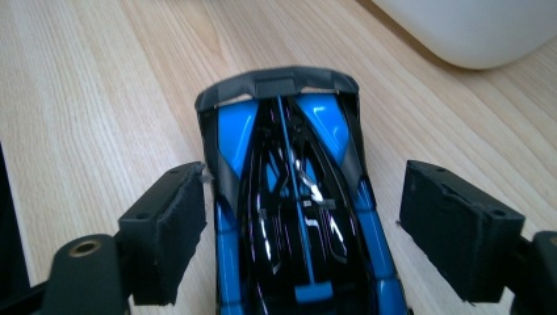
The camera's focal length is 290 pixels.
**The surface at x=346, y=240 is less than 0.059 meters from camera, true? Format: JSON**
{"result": false}

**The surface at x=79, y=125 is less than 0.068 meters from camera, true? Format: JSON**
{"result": false}

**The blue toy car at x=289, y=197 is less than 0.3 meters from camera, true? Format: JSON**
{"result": true}

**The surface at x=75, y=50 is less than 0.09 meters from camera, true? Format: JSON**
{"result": false}

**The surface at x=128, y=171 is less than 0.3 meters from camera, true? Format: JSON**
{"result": true}

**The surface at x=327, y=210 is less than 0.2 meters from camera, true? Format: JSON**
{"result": true}

